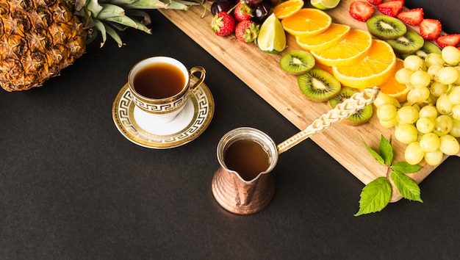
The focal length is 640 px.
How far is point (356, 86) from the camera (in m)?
0.754
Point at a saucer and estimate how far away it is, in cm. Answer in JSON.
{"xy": [166, 130], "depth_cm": 72.7}
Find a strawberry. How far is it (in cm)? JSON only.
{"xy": [411, 16], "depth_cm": 82.1}
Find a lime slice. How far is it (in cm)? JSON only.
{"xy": [272, 35], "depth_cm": 78.7}
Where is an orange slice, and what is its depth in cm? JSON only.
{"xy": [369, 67], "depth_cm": 75.4}
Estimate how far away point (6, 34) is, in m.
0.696
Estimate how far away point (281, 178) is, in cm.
72.0
